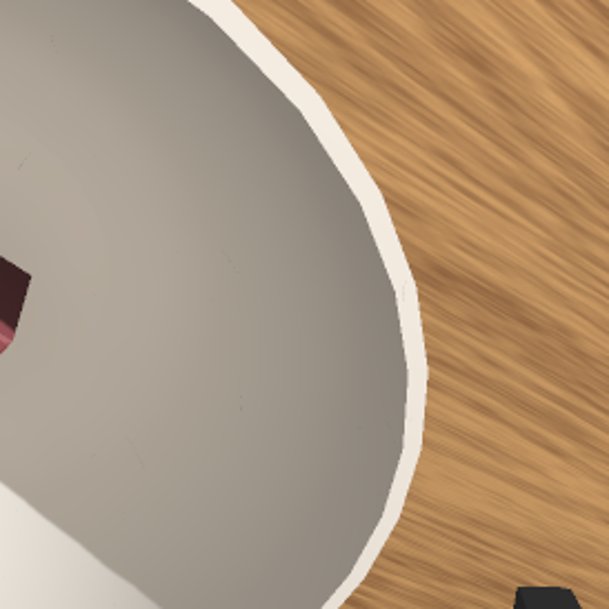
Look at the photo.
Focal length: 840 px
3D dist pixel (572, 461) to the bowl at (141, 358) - 4.7 in
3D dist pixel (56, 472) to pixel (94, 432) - 0.5 in
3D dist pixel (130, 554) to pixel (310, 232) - 3.7 in
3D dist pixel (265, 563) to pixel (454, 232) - 3.1 in
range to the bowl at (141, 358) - 7.3 in
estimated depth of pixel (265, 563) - 6.7 in
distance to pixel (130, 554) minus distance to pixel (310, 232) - 2.0 in
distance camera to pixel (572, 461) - 9.1 in
